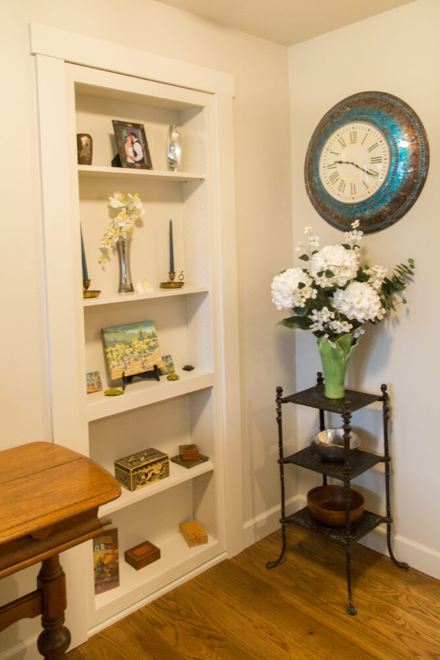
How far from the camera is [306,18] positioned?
2360 mm

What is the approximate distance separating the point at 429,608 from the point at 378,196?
1729mm

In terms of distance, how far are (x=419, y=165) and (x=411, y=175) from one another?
0.16ft

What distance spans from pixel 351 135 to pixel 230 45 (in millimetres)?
681

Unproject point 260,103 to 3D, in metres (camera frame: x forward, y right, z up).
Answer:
(2.59, 0.19, 1.09)

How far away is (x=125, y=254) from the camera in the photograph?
2.23 meters

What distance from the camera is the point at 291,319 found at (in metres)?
2.35

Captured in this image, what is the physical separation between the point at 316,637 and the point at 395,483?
77 cm

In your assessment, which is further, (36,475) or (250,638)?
(250,638)

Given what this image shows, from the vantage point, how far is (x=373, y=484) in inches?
102

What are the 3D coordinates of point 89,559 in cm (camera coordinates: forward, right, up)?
(205, -49, -87)

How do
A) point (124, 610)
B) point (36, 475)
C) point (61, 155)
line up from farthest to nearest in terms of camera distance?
1. point (124, 610)
2. point (61, 155)
3. point (36, 475)

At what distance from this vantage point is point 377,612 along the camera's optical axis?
2.17 meters

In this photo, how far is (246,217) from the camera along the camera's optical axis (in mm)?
2561

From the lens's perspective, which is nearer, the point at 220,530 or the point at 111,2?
the point at 111,2

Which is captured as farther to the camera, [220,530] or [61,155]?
[220,530]

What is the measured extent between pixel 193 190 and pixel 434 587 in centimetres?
202

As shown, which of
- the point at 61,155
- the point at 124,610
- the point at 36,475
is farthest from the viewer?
the point at 124,610

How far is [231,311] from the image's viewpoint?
97.6 inches

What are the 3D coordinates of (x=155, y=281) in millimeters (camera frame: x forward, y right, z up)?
(2408, -287, 217)

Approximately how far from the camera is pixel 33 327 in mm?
1886

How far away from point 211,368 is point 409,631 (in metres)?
1.30

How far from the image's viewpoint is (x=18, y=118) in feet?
5.92
